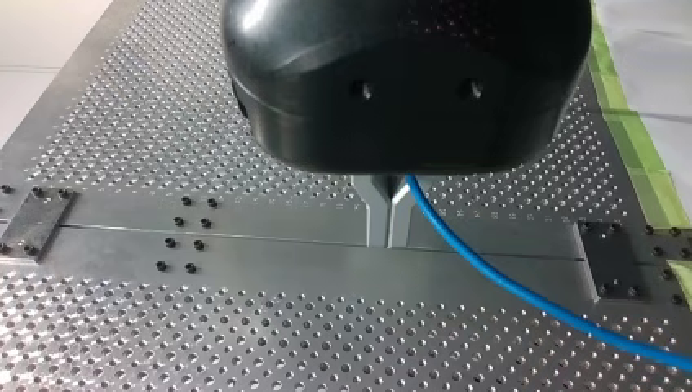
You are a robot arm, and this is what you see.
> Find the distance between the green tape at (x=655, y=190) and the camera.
The picture puts the green tape at (x=655, y=190) at a depth of 23.8 inches.
